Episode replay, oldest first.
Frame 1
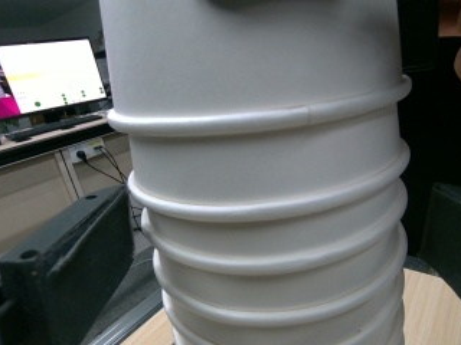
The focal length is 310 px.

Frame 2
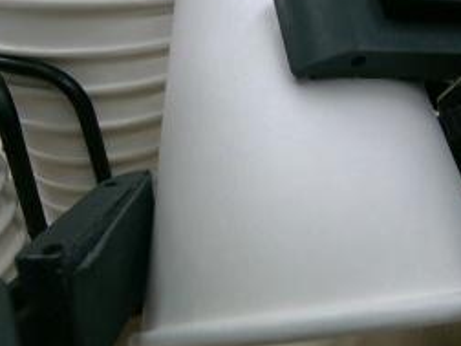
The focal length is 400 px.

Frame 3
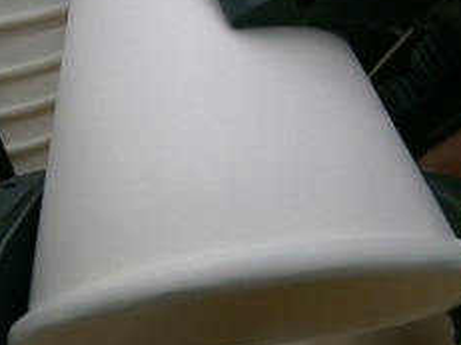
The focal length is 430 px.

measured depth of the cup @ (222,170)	5.6 centimetres
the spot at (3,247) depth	6.7 centimetres
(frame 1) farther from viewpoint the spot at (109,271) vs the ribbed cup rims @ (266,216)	the spot at (109,271)
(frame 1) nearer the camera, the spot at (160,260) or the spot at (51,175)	the spot at (160,260)
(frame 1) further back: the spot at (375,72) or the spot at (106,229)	the spot at (106,229)
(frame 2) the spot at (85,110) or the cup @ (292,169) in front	the cup @ (292,169)
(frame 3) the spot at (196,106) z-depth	6.2 centimetres
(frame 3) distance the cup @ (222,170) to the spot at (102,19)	4.3 centimetres
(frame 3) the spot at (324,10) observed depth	7.7 centimetres
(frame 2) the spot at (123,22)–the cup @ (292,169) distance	10.7 centimetres
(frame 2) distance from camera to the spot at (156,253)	9.0 centimetres
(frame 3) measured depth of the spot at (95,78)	7.3 centimetres
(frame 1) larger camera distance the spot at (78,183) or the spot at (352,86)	the spot at (78,183)
